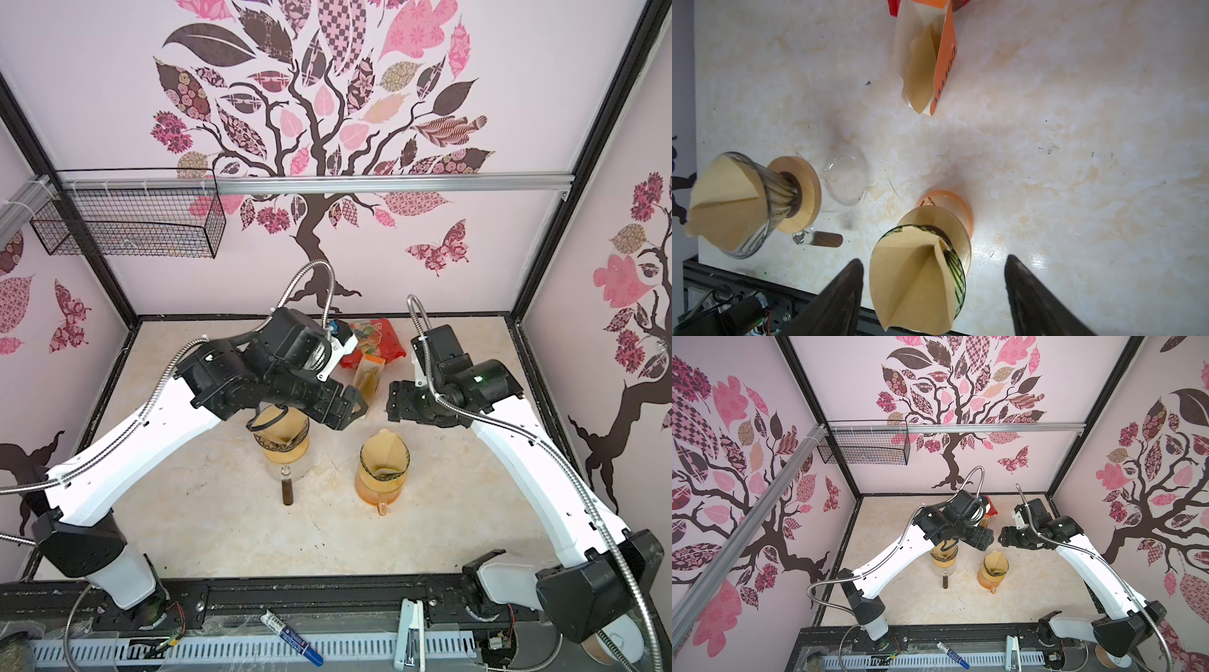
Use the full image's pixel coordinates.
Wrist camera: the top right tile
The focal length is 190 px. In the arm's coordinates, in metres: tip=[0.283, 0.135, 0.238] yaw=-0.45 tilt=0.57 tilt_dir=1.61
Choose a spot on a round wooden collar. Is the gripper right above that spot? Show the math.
Round wooden collar: pixel (934, 216)
Where the gripper would land: (971, 196)
Offset right in the picture ≈ -0.036 m
Offset up in the picture ≈ -0.010 m
Picture right, in the arm's axes = (cos(yaw), sin(yaw)) = (cos(-0.45), sin(-0.45)) = (0.900, -0.435)
Picture up, in the arm's axes = (-sin(yaw), cos(yaw)) = (0.435, 0.900)
Move = offset right · picture right + offset up · picture up = -0.036 · (0.900, -0.435) + (-0.010) · (0.435, 0.900) = (-0.037, 0.007) m
Goal = tip + move = (0.283, 0.135) + (-0.037, 0.007) = (0.246, 0.142) m
Length of the move = √((-0.037)² + 0.007²) = 0.038 m
Lined up (within 0.02 m)? 0.038 ≥ 0.02, so no
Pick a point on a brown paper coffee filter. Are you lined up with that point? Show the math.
Brown paper coffee filter: pixel (913, 276)
Where the gripper would land: (971, 196)
Offset right in the picture ≈ -0.057 m
Offset up in the picture ≈ -0.073 m
Picture right, in the arm's axes = (cos(yaw), sin(yaw)) = (cos(-0.45), sin(-0.45)) = (0.900, -0.435)
Picture up, in the arm's axes = (-sin(yaw), cos(yaw)) = (0.435, 0.900)
Move = offset right · picture right + offset up · picture up = -0.057 · (0.900, -0.435) + (-0.073) · (0.435, 0.900) = (-0.083, -0.041) m
Goal = tip + move = (0.283, 0.135) + (-0.083, -0.041) = (0.200, 0.094) m
Length of the move = √((-0.083)² + (-0.041)²) = 0.093 m
Lined up (within 0.02 m)? 0.093 ≥ 0.02, so no
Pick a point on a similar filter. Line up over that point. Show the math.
Similar filter: pixel (721, 197)
Where the gripper would land: (971, 196)
Offset right in the picture ≈ -0.279 m
Offset up in the picture ≈ 0.011 m
Picture right, in the arm's axes = (cos(yaw), sin(yaw)) = (cos(-0.45), sin(-0.45)) = (0.900, -0.435)
Picture up, in the arm's axes = (-sin(yaw), cos(yaw)) = (0.435, 0.900)
Move = offset right · picture right + offset up · picture up = -0.279 · (0.900, -0.435) + 0.011 · (0.435, 0.900) = (-0.246, 0.131) m
Goal = tip + move = (0.283, 0.135) + (-0.246, 0.131) = (0.037, 0.266) m
Length of the move = √((-0.246)² + 0.131²) = 0.279 m
Lined up already (within 0.02 m)? 0.279 ≥ 0.02, so no
